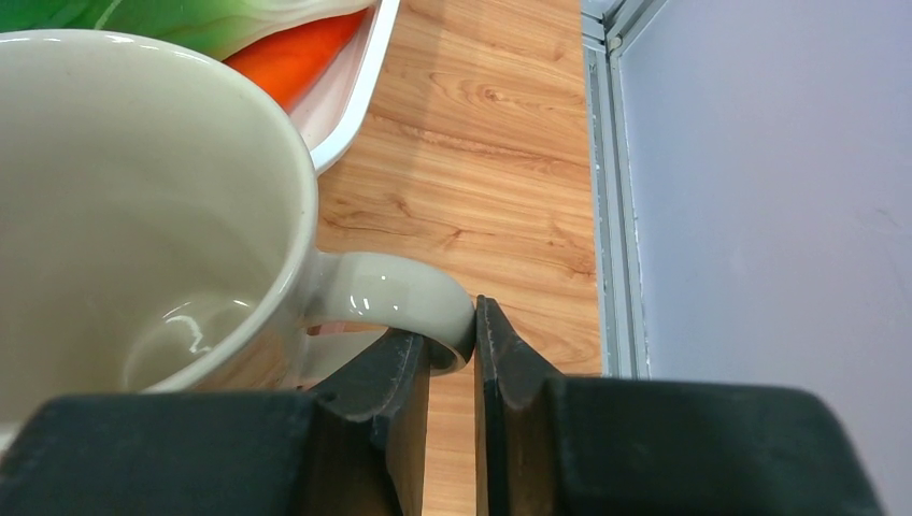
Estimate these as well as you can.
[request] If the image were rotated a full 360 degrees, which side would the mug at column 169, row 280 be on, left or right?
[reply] Left
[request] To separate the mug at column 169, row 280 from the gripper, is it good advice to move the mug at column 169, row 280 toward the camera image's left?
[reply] Yes
